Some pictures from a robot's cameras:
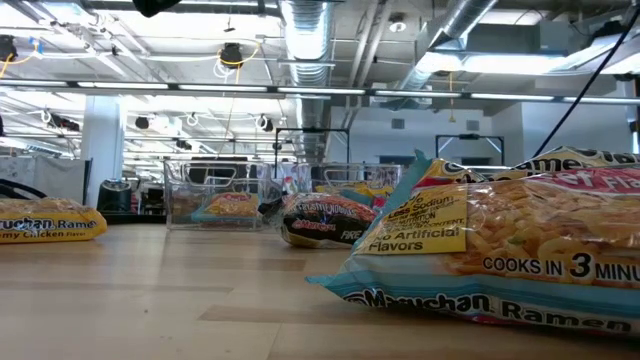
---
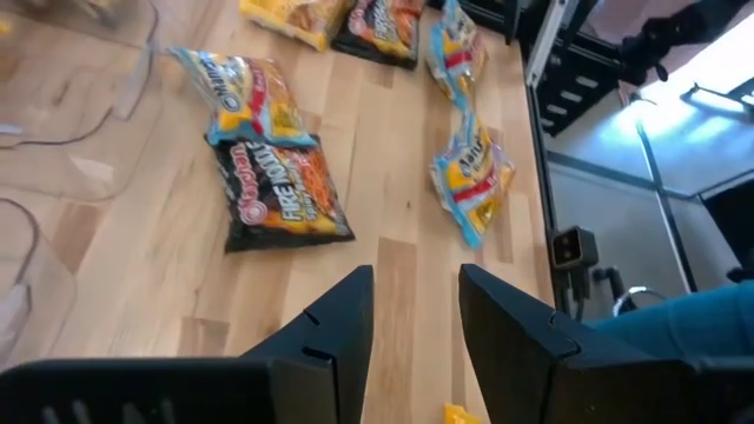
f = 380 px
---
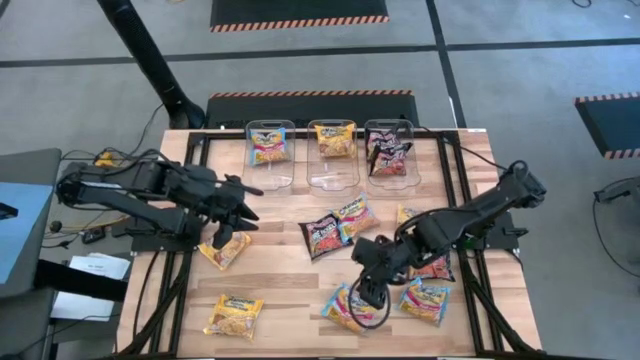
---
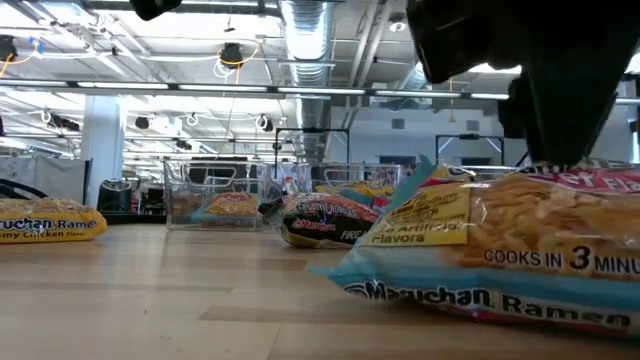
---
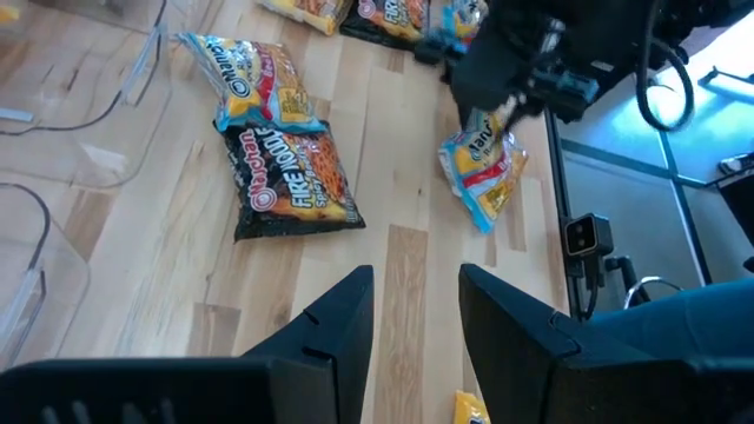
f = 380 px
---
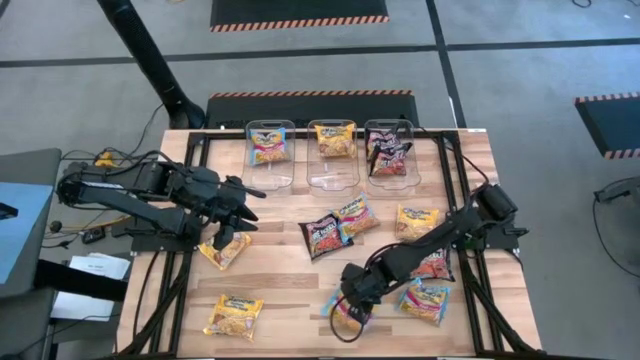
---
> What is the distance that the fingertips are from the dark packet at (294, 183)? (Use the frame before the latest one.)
The dark packet at (294, 183) is 26.4 cm away.
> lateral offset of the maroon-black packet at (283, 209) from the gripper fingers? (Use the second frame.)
Something like 10.1 cm to the left.
